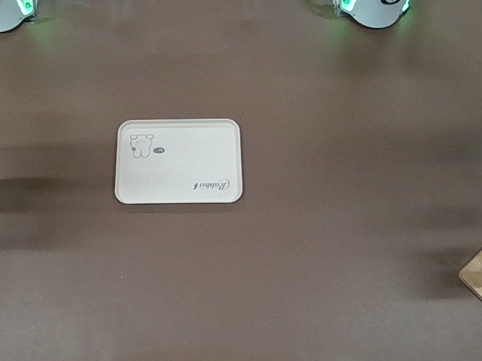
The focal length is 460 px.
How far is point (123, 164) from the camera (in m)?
1.134
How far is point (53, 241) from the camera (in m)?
1.074
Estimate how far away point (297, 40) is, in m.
1.259
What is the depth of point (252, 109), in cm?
118.6
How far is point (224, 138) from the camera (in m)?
1.158
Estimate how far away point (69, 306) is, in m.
1.024
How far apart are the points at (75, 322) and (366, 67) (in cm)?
96.8
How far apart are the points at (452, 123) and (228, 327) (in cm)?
75.8
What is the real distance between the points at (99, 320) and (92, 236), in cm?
19.0
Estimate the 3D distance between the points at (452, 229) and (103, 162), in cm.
84.0
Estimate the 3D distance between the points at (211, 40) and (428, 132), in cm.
60.4
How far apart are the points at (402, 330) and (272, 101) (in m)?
0.610
